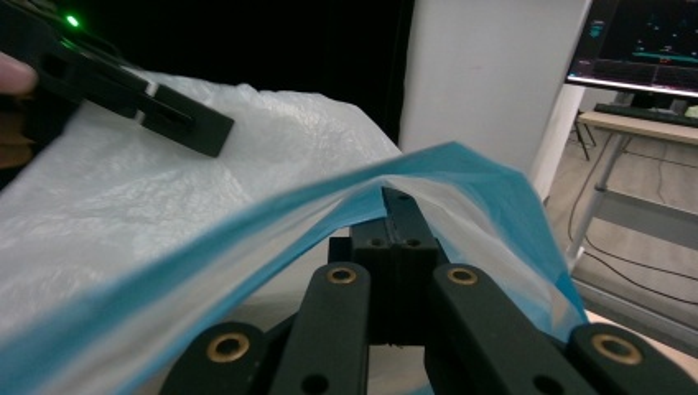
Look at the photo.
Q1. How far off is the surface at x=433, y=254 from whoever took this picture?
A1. Its depth is about 0.08 m.

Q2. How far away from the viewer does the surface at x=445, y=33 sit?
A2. The depth is 1.64 m.

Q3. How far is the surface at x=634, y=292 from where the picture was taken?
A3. 1.56 m, roughly.

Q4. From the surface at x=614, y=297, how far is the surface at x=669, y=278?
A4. They're about 0.43 m apart.

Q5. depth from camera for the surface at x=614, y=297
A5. Approximately 1.50 m.

